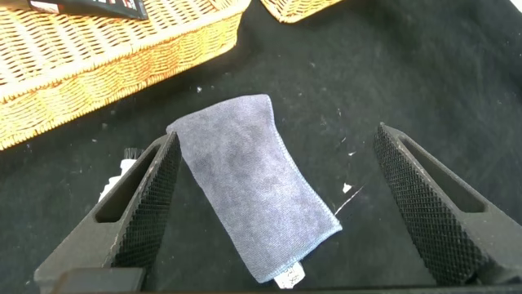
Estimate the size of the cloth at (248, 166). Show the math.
True span ≈ 16.7 cm
Edge pixels: (213, 105), (302, 258)
Span in pixels = √((302 - 213)² + (258 - 105)²) = 177 px
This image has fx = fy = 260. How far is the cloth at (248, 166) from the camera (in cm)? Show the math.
Distance = focal length · true span / span in pixels = 260 · 16.7 / 177 = 24.5 cm
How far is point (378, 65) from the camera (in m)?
0.392
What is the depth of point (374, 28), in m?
0.419
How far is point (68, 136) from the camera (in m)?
0.245
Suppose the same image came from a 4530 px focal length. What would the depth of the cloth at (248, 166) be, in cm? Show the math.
Distance = focal length · true span / span in pixels = 4530 · 16.7 / 177 = 427.4 cm
